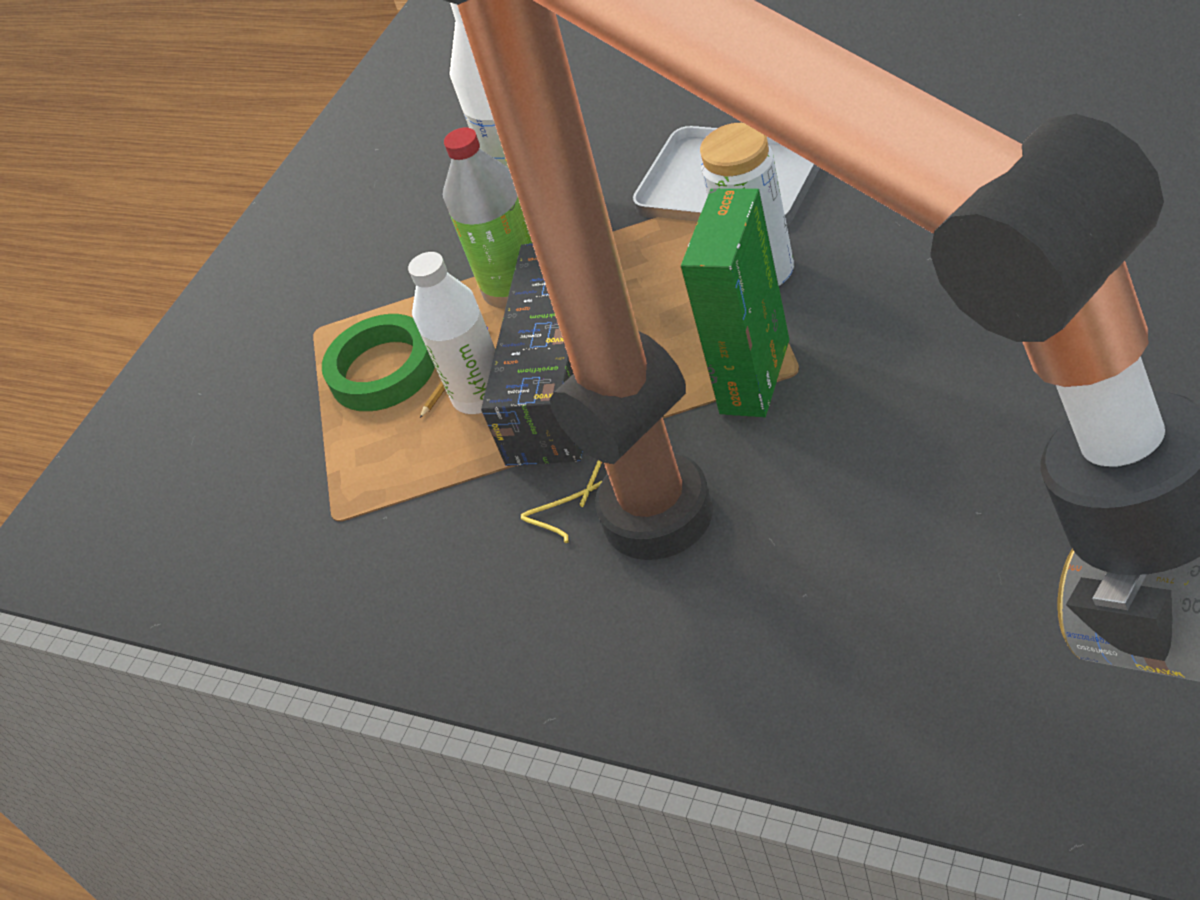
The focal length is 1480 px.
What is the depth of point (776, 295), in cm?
125.6
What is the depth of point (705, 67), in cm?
71.5
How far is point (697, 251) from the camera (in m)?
1.151
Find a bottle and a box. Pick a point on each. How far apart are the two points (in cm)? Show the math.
Bottle: pixel (452, 331), depth: about 126.8 cm
Box: pixel (736, 301), depth: about 115.7 cm
Offset in the image plane: about 23.3 cm
Depth offset = 126.8 - 115.7 = 11.1 cm
Total distance = sqrt(offset in the image plane^2 + depth offset^2) = sqrt(23.3^2 + 11.1^2) = 25.8 cm
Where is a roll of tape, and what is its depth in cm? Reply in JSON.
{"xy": [388, 385], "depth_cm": 135.8}
